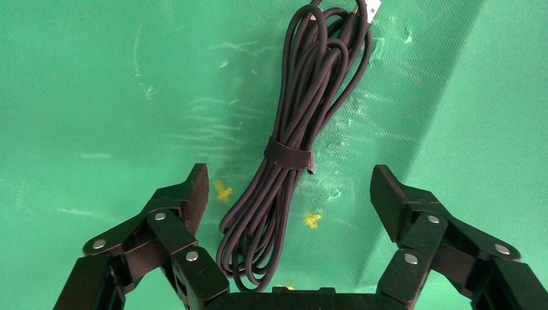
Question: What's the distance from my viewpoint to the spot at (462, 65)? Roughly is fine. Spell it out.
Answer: Sixteen centimetres.

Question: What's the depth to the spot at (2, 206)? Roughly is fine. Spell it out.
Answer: Eighteen centimetres.

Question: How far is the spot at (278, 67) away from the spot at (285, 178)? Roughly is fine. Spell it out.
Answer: Six centimetres.

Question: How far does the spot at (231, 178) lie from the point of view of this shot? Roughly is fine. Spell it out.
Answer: Eighteen centimetres.

